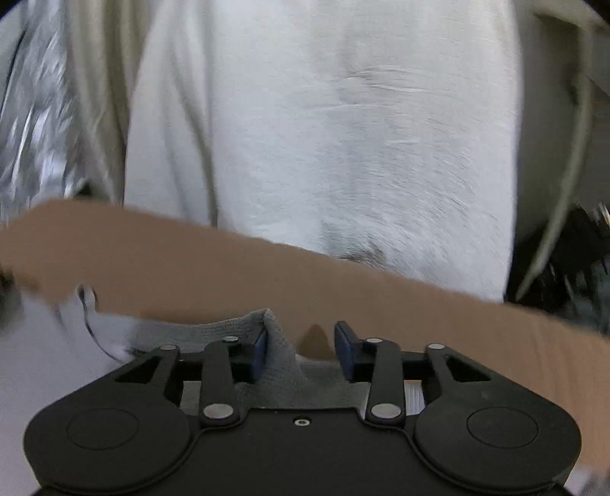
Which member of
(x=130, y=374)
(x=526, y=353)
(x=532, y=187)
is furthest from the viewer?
(x=532, y=187)

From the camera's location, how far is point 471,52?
9.99 inches

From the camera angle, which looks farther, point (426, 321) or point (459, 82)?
point (459, 82)

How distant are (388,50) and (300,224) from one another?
0.952 ft

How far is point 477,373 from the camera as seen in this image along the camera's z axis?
7.1 centimetres

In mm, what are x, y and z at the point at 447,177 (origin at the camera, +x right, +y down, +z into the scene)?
(201, -125, 350)

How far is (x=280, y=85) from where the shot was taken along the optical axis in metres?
0.333

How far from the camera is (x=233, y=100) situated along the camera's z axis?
0.342 meters

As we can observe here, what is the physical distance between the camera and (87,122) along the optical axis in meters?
0.641

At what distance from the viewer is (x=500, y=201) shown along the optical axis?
0.345 meters

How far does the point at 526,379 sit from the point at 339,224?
319 mm

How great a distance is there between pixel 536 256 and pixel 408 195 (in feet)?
1.390

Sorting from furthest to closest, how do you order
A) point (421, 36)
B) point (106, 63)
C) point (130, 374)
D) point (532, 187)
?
1. point (106, 63)
2. point (532, 187)
3. point (421, 36)
4. point (130, 374)

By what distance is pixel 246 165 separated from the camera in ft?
1.242

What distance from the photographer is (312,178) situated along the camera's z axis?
1.269 ft

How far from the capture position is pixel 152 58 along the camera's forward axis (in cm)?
43.6

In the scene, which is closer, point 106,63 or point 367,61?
point 367,61

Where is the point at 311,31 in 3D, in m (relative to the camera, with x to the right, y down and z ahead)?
(0.010, -0.329, 0.295)

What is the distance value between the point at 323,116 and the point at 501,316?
324 mm

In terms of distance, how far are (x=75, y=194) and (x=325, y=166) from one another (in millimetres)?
906

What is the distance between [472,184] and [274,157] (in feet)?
0.944

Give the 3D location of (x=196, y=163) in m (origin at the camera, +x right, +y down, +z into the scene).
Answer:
(-0.208, -0.199, 0.494)

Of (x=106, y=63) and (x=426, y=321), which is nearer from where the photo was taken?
(x=426, y=321)
